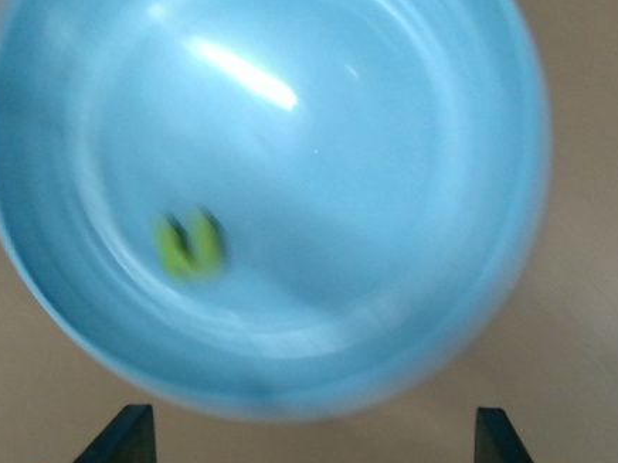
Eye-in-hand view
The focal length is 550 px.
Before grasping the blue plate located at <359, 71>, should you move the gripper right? Yes.
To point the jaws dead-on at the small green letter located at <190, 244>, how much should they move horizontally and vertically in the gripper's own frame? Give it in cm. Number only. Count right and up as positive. [-5.3, 5.2]
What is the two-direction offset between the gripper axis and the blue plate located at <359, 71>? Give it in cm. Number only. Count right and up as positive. [1.4, 11.9]
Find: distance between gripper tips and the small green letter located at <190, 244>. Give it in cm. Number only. 9.5
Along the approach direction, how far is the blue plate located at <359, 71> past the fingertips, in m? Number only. 0.057
